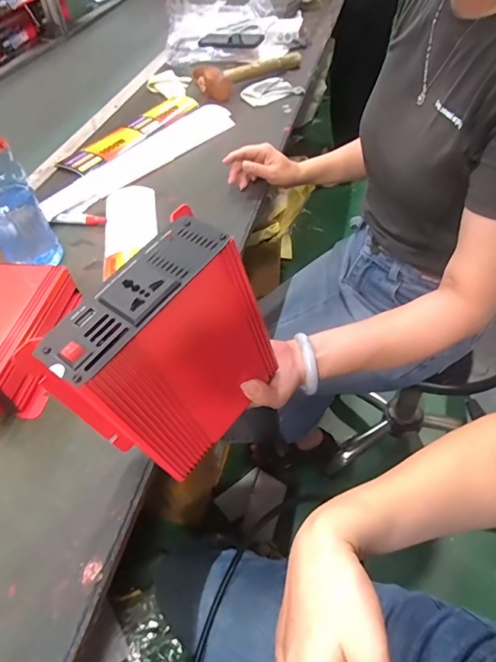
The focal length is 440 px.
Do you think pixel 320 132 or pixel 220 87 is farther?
pixel 320 132

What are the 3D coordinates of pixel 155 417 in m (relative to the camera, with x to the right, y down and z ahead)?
(-0.067, 0.063, 0.319)

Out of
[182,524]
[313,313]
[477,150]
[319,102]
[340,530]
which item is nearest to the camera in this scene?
[340,530]

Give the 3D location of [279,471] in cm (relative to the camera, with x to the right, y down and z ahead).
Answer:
(8.0, 35.7, 111.5)

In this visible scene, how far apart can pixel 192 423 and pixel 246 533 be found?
2.674 ft

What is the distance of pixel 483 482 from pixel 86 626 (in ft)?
1.051

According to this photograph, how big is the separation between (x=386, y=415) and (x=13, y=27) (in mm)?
1430

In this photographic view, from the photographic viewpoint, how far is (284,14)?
3.765 ft

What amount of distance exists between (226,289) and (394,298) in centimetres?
43.8

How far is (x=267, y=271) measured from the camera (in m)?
1.517

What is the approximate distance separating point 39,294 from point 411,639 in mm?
527

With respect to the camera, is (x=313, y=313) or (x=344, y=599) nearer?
(x=344, y=599)

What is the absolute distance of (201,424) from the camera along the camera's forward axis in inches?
14.58

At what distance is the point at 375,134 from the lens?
23.00 inches

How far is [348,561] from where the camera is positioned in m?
0.282

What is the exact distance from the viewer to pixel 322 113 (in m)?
2.280

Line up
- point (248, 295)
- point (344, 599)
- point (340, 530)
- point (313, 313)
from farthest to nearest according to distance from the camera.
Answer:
point (313, 313)
point (248, 295)
point (340, 530)
point (344, 599)

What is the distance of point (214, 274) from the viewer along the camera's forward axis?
0.301 metres

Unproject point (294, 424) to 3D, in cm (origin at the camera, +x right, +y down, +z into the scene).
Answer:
(9.8, 19.9, 93.6)

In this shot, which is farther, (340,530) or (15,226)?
(15,226)

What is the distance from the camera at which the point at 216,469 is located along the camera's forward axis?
3.642 ft

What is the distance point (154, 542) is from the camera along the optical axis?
1081mm

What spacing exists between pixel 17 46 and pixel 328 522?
4.819 feet
